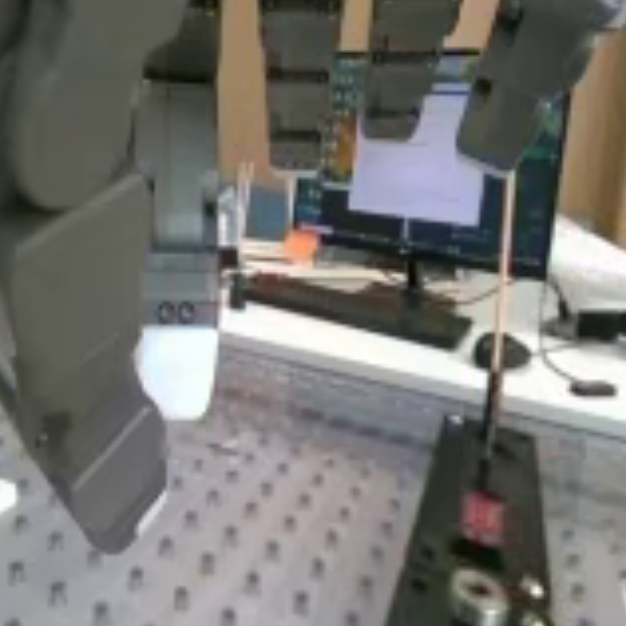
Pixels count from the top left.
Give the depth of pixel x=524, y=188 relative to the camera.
~107 centimeters
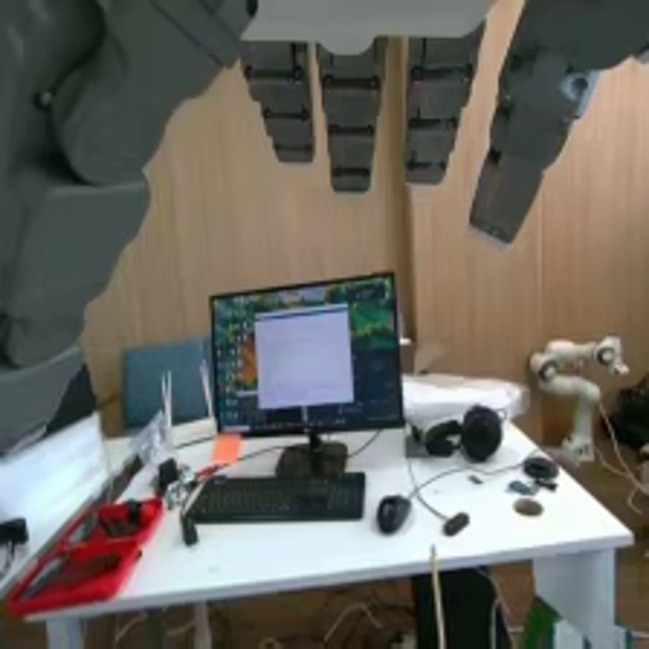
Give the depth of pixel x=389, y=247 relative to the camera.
~281 centimeters
